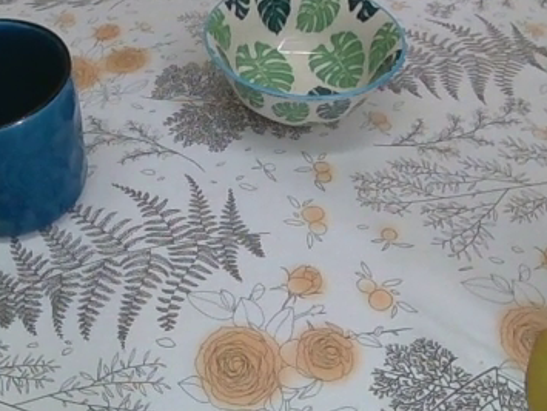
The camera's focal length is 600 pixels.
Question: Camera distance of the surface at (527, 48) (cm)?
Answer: 46.7cm

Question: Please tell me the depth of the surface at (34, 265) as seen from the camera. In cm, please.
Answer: 30.9cm

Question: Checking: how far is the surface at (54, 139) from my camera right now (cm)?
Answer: 27.9cm

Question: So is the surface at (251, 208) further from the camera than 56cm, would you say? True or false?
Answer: false

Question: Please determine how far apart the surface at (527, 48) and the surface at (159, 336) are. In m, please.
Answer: 0.355m

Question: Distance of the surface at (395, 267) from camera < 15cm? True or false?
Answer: false

